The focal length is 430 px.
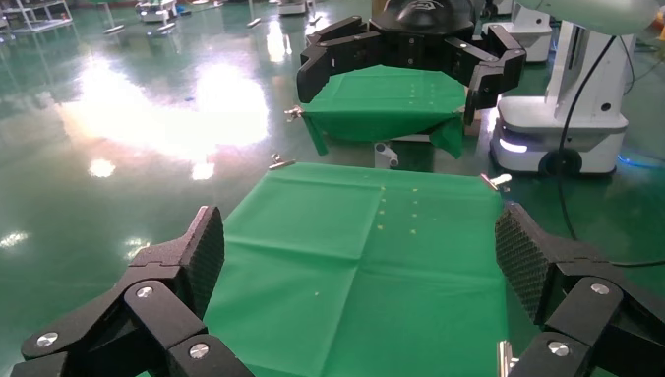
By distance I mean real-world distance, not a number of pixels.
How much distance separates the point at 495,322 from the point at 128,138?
2795 millimetres

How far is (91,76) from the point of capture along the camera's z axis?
155.74 inches

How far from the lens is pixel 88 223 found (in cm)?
208.4

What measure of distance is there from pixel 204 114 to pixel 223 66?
1158 millimetres

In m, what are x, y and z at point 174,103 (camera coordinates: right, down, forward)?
(-1.244, -0.665, 3.373)

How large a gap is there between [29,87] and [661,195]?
4632 mm

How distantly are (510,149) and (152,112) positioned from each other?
2522mm

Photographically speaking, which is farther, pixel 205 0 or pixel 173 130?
pixel 205 0

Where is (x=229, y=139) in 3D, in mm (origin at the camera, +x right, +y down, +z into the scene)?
(-681, -324, 2839)

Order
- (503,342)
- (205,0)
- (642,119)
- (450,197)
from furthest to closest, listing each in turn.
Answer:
(205,0) → (642,119) → (450,197) → (503,342)

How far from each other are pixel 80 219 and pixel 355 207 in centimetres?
176.1

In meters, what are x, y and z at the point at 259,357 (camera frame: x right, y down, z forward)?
(-0.107, 0.248, 0.621)

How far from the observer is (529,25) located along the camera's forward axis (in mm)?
3265

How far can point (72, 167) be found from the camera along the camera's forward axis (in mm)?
2559

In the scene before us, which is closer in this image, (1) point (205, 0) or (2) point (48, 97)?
(2) point (48, 97)

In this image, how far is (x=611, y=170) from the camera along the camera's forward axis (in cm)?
206.9

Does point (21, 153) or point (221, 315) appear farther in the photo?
point (21, 153)

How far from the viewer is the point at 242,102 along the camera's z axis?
3394 millimetres

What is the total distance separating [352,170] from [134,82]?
3413mm

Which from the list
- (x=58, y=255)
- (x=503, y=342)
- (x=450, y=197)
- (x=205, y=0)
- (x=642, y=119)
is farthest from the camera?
(x=205, y=0)

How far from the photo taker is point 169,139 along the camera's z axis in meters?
2.847

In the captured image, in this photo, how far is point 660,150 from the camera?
233.1 centimetres

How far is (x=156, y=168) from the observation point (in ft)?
8.310
